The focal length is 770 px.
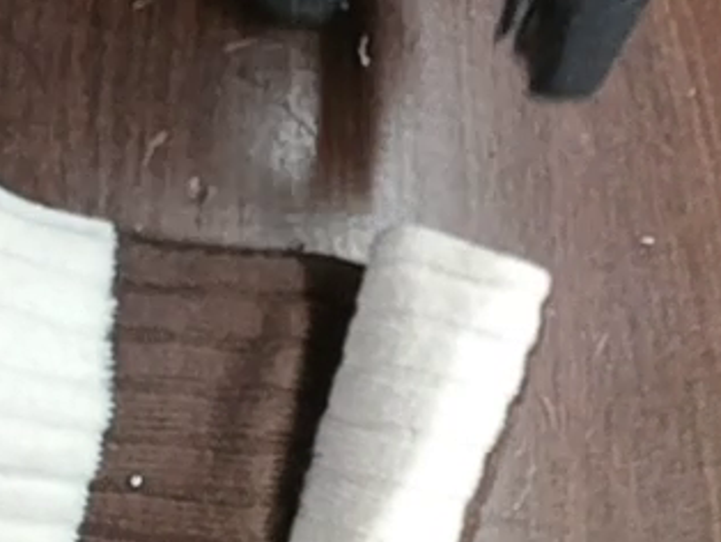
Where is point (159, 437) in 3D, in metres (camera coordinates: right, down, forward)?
(-0.026, 0.022, 0.097)

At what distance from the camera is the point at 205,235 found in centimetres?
10.5

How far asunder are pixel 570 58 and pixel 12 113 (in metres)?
0.07

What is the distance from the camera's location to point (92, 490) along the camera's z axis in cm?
9.1

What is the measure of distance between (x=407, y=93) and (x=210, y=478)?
0.07m

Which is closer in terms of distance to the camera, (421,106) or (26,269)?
(26,269)

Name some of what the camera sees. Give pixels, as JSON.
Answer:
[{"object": "brown band", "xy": [189, 492]}]

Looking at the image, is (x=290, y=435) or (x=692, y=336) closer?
(x=290, y=435)

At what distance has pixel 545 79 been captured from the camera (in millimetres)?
84

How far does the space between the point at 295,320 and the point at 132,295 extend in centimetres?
2.3

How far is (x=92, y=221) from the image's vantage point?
9.8 centimetres

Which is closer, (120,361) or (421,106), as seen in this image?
(120,361)

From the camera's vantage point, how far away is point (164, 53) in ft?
0.35

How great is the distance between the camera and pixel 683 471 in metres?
0.14

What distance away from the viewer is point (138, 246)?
3.95 inches

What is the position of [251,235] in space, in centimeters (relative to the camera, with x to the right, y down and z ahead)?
(-1.5, -0.5, 10.8)

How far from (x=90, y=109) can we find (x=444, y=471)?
0.218 ft

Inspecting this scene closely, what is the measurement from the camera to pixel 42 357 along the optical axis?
8.6 centimetres
